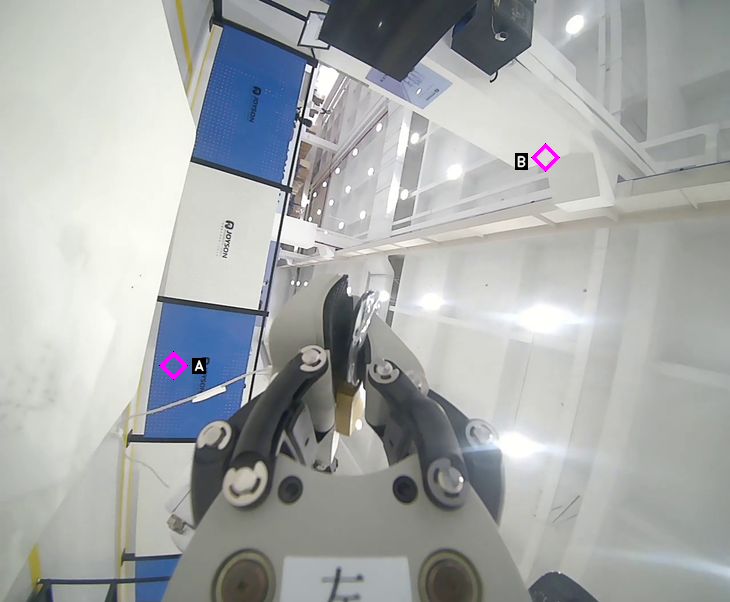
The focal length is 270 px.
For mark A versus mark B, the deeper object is mark B.
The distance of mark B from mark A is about 18.1 feet.
